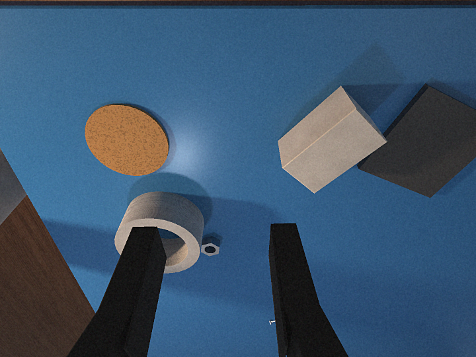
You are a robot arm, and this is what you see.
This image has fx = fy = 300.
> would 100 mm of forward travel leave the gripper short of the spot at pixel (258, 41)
Yes
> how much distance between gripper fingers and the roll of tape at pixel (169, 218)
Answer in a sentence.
The gap between the jaw tips and the roll of tape is about 250 mm.
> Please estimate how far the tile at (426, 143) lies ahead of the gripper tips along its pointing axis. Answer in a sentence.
Only counting the approach direction, the tile at (426, 143) is forward of the fingertip plane by 197 mm.
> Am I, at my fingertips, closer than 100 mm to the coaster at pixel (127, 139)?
No
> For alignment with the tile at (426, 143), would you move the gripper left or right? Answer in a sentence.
To reach the tile at (426, 143), the hand has to go right.
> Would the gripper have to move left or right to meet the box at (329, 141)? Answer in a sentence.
To bring the tool in line with the box at (329, 141), nudge it right.
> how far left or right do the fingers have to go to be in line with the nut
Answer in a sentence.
Seen from the wrist camera, the nut is offset from the fingertips by 30 mm left.
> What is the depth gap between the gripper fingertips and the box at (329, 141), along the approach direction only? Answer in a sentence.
The approach-axis offset between the TCP and the box at (329, 141) is 158 mm.
